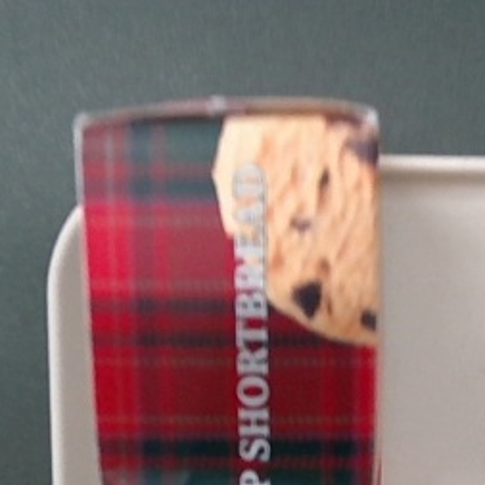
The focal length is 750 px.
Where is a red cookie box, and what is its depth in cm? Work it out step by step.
Position in the image: (234, 432)
Opposite edges: (98, 439), (374, 436)
Size in the image = √((374 − 98)² + (439 − 436)²) = 276 px
True size ≈ 4.5 cm
Distance from the camera = focal length × true size / size in the image = 750 × 4.5 / 276 = 12.2 cm
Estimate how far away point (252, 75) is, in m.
0.185
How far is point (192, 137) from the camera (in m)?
0.112
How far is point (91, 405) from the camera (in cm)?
19.2
